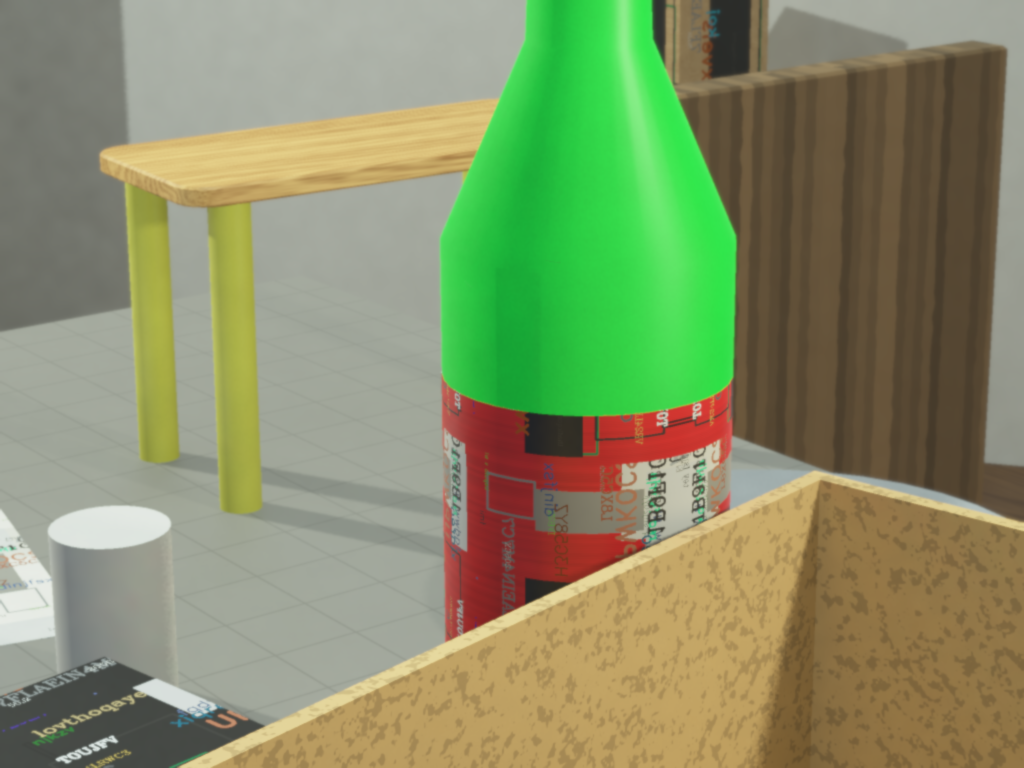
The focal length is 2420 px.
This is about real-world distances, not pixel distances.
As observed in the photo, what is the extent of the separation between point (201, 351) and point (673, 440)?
606 mm

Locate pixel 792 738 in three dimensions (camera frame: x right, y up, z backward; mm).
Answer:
(76, -96, -656)

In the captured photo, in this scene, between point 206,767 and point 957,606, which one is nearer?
point 206,767

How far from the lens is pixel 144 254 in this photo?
99.5cm

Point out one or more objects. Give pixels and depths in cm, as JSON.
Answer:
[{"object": "cylinder", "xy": [114, 590], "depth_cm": 76.2}]

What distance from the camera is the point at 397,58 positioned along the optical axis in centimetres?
394.5

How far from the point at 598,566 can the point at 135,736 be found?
15.4cm

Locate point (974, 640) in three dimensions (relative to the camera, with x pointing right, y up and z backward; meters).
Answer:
(0.119, -0.066, -0.621)

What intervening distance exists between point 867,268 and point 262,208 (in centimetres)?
161.4

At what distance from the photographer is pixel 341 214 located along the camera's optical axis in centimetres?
405.5

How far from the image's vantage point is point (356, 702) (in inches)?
20.15

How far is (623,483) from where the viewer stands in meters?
0.603

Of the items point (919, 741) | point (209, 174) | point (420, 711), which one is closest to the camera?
point (420, 711)

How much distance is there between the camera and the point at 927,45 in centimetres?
368.2

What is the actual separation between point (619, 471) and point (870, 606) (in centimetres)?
8.6

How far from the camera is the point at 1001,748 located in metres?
0.624

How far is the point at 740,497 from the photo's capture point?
932mm
